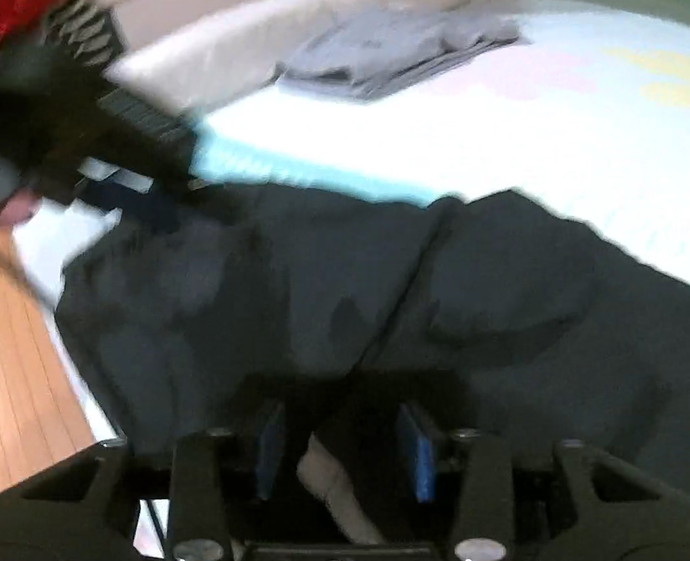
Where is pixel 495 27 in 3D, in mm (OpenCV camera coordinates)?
(214, -366, 599)

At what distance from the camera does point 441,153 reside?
395mm

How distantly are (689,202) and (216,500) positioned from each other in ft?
1.220

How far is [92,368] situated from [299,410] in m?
0.136

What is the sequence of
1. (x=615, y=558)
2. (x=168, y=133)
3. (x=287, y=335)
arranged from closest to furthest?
(x=615, y=558) < (x=168, y=133) < (x=287, y=335)

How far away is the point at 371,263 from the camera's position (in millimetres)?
269

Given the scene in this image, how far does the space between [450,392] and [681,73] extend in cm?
59.7

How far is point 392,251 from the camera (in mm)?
272

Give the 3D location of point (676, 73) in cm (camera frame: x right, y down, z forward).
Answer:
(44.1, -28.5, 48.8)

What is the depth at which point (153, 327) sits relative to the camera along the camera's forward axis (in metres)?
0.264

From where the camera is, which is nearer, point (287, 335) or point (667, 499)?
point (667, 499)

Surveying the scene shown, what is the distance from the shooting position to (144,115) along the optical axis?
150mm

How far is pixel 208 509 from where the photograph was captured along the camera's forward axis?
0.212 feet

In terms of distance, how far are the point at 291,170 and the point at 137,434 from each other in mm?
274

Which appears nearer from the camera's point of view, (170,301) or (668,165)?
(170,301)

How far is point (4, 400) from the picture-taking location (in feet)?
2.502

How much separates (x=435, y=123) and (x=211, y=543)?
0.444m

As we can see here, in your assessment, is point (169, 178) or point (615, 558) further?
point (169, 178)

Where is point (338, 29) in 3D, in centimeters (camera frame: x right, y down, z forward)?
(-1.0, -37.9, 65.6)

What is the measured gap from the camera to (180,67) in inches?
22.19

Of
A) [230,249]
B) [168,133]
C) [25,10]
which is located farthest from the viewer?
[25,10]

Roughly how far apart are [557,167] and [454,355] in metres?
0.219

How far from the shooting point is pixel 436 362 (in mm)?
217
